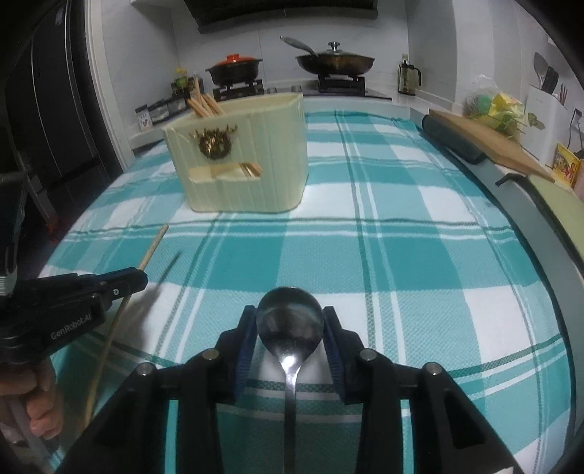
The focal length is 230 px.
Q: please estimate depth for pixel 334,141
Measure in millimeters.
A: 412 millimeters
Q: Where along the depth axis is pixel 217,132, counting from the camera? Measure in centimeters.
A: 19.4 centimeters
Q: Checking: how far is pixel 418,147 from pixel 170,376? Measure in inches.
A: 21.1 inches
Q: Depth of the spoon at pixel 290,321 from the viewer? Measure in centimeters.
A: 10.3 centimeters
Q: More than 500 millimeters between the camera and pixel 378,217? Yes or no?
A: no
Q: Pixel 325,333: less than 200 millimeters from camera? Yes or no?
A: yes
